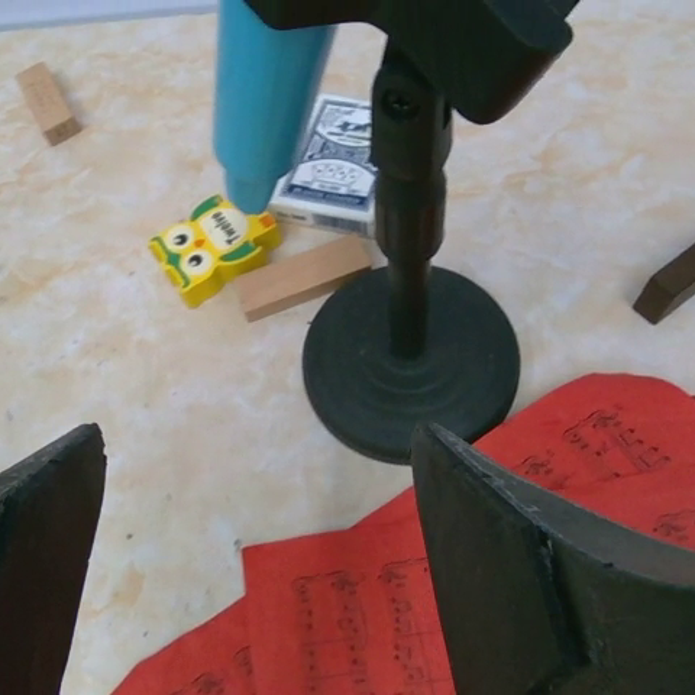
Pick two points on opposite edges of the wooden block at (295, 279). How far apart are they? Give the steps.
True size ≈ 7.6 cm
Opposite edges: (241, 300), (368, 253)
Size in the image = √((368 − 241)² + (300 − 253)²) = 135 px
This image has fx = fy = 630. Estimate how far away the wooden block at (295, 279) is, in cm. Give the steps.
Depth = focal length × true size ÷ size in the image = 630 × 7.6 ÷ 135 = 35.5 cm
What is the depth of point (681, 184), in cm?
34.8
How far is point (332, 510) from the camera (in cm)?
30.3
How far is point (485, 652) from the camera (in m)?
0.10
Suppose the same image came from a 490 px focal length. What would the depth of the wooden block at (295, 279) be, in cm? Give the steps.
Depth = focal length × true size ÷ size in the image = 490 × 7.6 ÷ 135 = 27.6 cm
